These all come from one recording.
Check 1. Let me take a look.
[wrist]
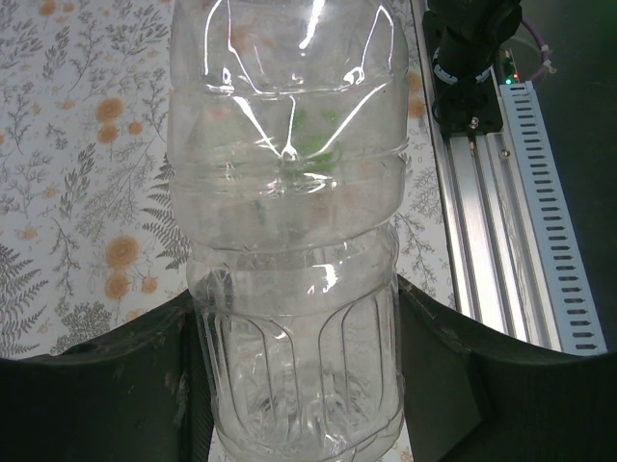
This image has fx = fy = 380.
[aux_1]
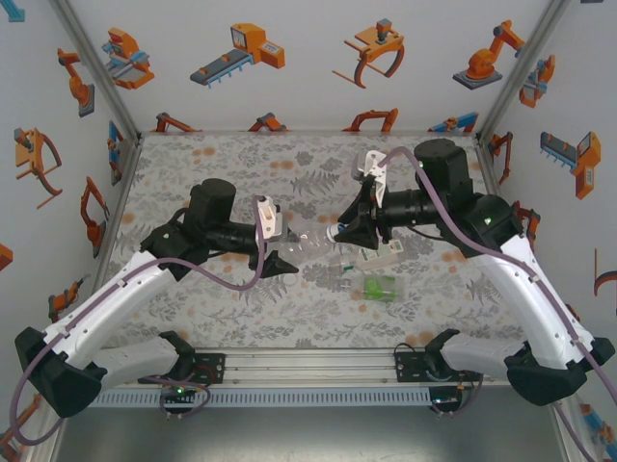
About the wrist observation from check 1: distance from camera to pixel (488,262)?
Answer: I'd say 396 mm.
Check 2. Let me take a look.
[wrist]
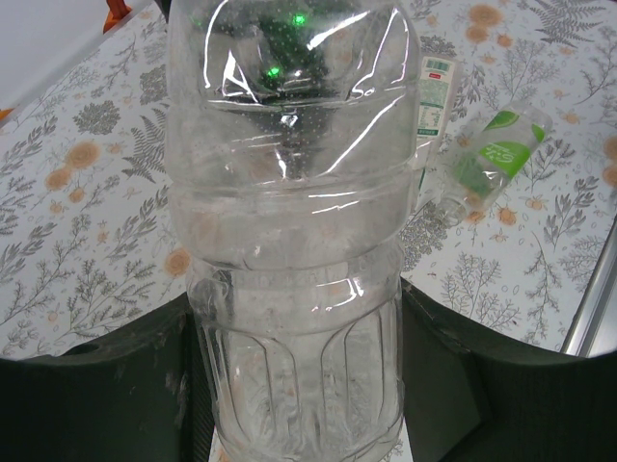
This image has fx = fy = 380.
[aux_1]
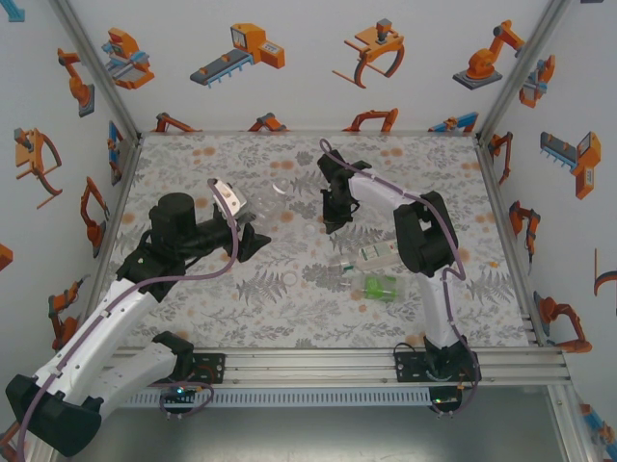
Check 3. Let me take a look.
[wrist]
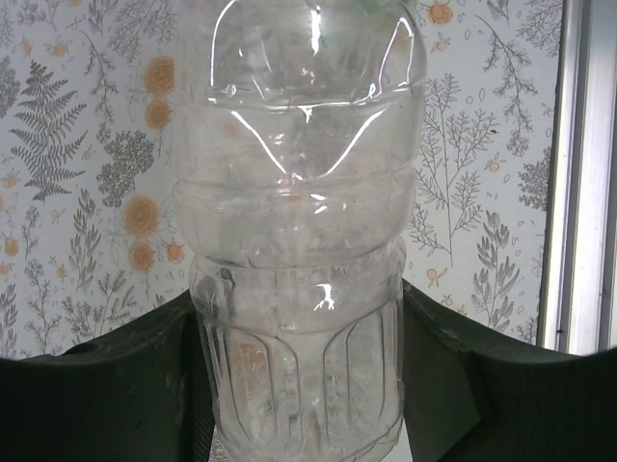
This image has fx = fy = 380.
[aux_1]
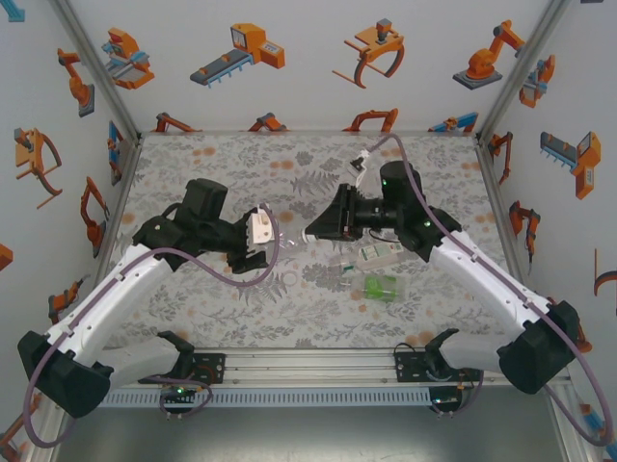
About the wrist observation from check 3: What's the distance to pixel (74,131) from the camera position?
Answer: I'd estimate 406 mm.
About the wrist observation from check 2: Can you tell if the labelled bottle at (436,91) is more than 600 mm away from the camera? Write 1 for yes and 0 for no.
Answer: 0
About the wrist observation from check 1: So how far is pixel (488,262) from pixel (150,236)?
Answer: Best guess: 382 mm.
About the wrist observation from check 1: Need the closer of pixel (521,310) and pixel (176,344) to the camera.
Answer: Pixel (176,344) is nearer.
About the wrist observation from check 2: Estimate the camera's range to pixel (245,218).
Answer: Approximately 98 mm.
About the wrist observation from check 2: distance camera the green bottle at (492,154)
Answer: It's about 383 mm away.
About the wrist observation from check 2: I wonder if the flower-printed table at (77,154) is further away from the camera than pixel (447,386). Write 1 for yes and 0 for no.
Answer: 1
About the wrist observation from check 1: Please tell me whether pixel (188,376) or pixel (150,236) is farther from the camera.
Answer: That would be pixel (150,236).
